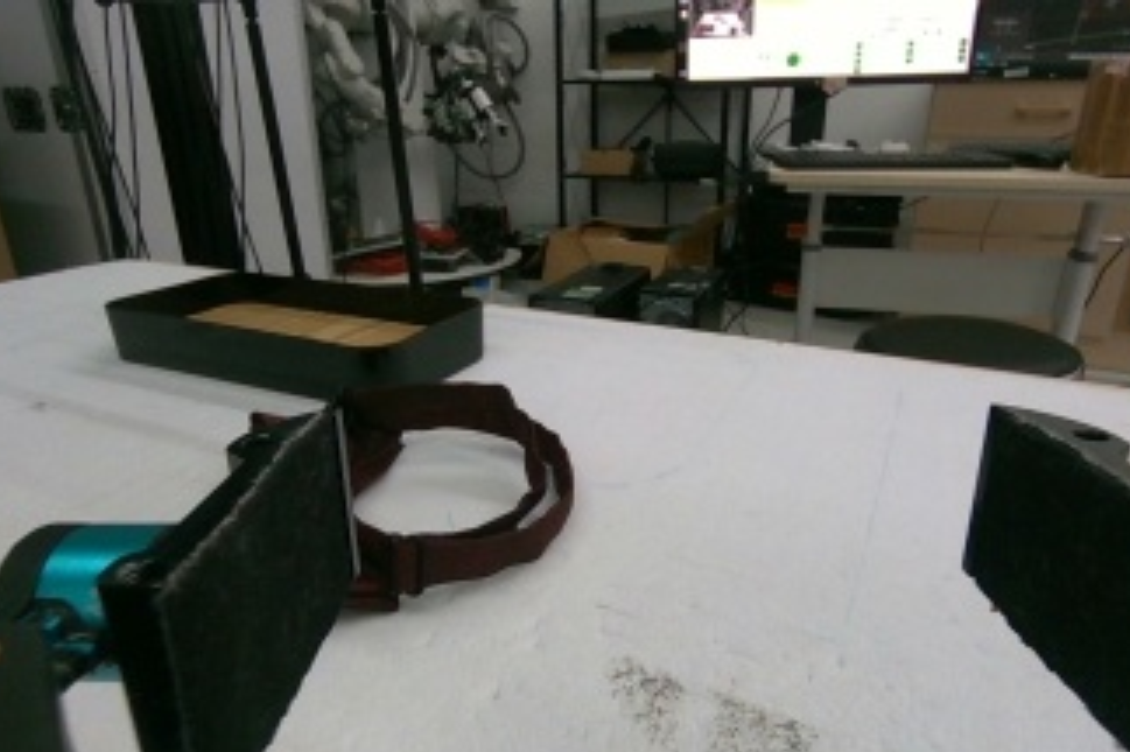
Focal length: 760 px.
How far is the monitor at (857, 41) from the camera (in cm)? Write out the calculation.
Real size ≈ 58.9 cm
Edges: (680, 41), (970, 41)
Size in the image = 970 − 680 = 290 px
Depth = focal length × real size ÷ size in the image = 760 × 58.9 ÷ 290 = 154.4 cm
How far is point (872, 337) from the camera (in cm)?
120.8
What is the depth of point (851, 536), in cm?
25.6
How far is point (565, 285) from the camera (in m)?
1.805
